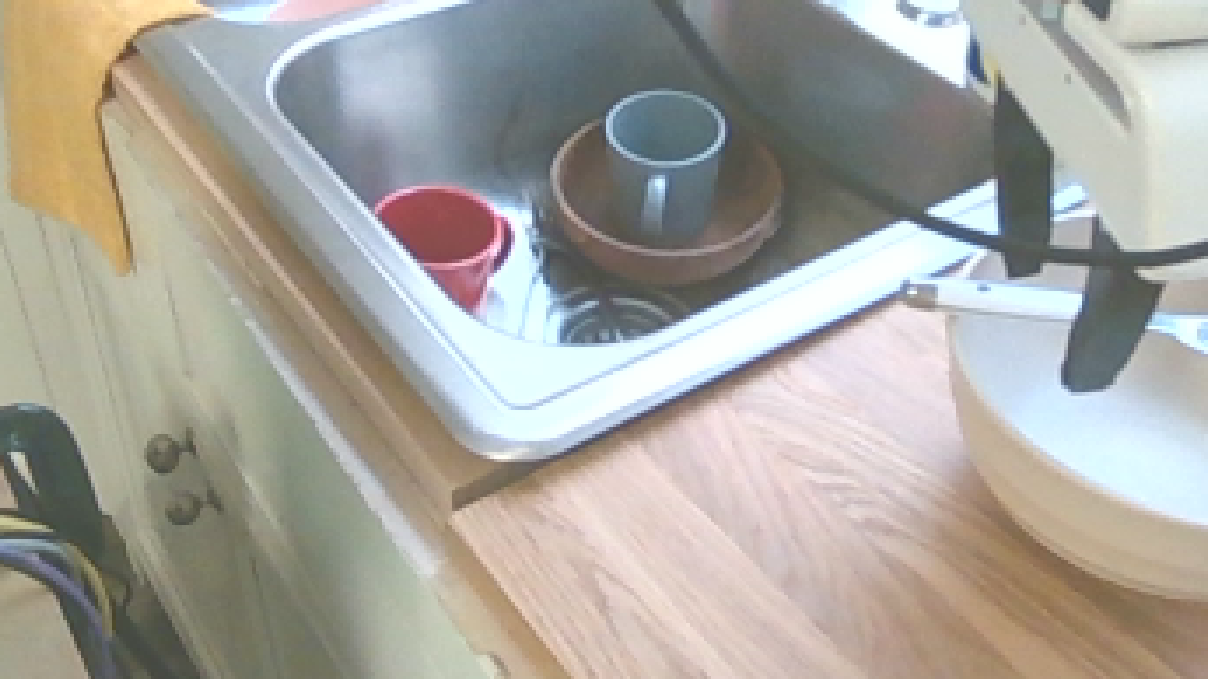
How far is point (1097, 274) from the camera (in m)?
0.49
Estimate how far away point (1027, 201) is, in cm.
57.6
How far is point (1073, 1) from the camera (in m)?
0.43
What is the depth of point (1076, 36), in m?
0.47
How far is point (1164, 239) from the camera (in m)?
0.42
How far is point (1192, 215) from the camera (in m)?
0.41
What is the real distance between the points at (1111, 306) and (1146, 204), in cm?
8.3
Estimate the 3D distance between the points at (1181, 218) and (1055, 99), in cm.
8.5
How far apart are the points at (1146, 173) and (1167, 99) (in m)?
0.03
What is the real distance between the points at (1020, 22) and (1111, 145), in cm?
8.5
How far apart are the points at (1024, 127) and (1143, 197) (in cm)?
14.3
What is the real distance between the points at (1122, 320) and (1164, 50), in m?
0.13
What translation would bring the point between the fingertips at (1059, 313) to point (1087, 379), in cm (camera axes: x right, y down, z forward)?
-0.5, 2.1, -4.3
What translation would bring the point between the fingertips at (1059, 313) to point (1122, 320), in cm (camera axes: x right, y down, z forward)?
-0.2, -0.3, -6.6
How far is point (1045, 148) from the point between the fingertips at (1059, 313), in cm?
6.7
